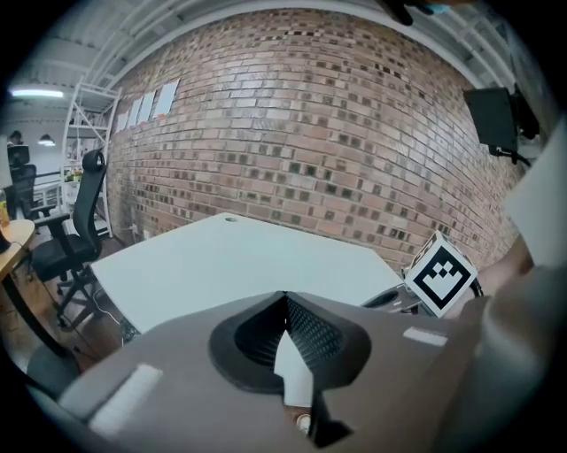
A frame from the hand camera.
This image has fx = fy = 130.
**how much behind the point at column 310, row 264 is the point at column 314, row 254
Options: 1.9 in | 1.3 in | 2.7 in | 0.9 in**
2.7 in

